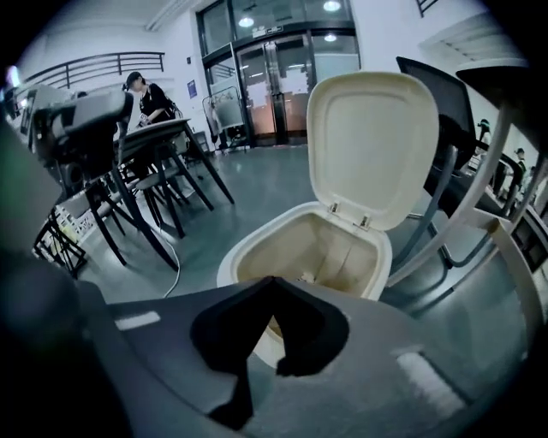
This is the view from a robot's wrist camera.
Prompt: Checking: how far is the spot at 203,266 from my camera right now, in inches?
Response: 26.5

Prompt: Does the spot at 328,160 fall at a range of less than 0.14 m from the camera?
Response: No

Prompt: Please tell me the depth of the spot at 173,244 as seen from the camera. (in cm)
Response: 83.7

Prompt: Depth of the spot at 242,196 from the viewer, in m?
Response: 1.237

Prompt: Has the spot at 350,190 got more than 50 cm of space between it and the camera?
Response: No

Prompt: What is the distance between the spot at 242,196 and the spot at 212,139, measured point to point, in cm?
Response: 270.0

